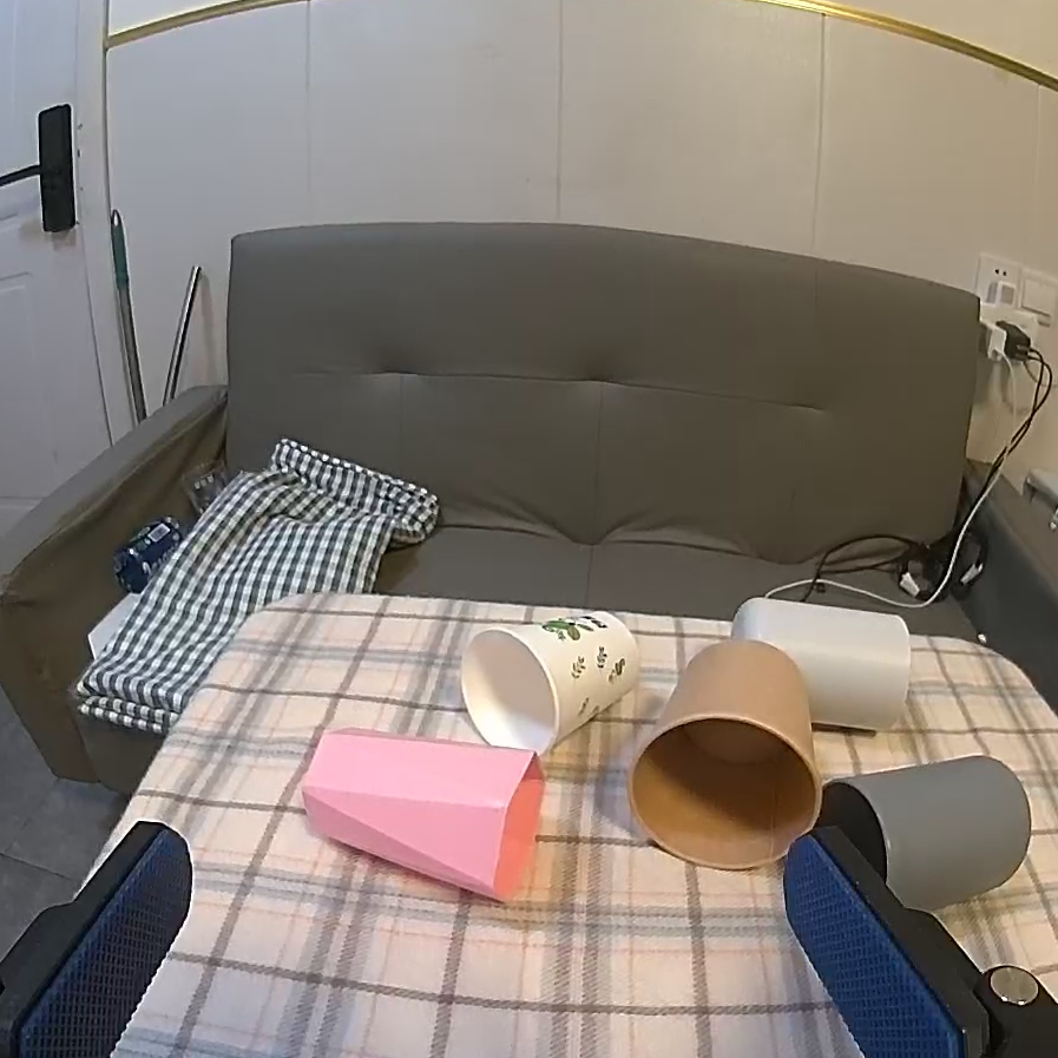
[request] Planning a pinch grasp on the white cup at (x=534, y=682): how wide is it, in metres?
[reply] 0.06
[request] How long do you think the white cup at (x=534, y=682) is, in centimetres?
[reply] 10
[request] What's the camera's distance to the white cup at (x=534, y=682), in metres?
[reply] 0.36
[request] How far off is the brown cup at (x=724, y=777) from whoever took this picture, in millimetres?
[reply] 365
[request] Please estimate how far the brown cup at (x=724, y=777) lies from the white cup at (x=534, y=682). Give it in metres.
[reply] 0.12
